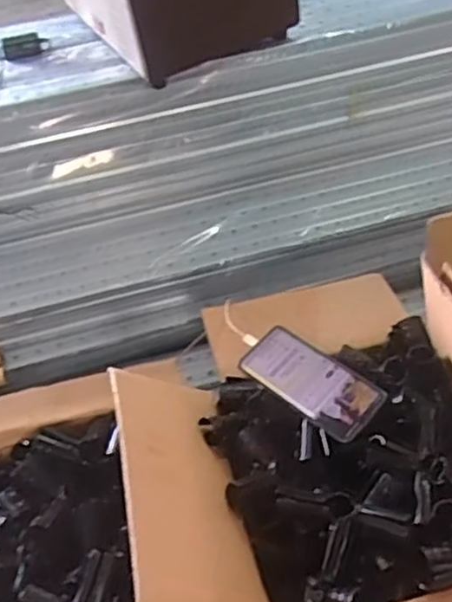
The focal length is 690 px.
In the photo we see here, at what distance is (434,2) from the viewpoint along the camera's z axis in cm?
114.0

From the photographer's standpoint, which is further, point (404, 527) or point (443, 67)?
point (443, 67)

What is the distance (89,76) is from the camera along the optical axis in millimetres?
1058

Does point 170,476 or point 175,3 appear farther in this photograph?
point 175,3

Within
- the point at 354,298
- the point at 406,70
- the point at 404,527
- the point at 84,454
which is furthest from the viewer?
the point at 406,70

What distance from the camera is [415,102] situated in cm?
119.2

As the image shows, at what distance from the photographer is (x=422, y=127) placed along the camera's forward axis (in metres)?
1.223

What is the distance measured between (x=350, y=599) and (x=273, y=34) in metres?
0.821

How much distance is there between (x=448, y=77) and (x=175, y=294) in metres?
0.611

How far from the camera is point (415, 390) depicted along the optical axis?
2.698ft

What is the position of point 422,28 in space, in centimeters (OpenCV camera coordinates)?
(32.9, -45.9, 112.5)

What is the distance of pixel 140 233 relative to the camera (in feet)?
3.791

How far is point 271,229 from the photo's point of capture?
3.681ft

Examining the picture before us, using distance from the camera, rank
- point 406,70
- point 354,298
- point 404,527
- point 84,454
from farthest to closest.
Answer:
point 406,70
point 354,298
point 84,454
point 404,527

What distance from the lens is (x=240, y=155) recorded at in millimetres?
1167

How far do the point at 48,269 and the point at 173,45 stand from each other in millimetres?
406

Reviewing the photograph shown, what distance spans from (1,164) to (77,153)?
118 mm

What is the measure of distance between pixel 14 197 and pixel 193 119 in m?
0.312

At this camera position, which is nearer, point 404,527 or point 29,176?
point 404,527

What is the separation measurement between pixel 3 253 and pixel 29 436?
1.278 ft

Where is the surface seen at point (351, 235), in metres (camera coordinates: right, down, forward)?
(0.207, -0.110, 1.132)

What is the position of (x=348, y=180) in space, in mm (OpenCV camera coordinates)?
(214, -212, 1196)

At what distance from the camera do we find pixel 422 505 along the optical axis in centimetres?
69.4
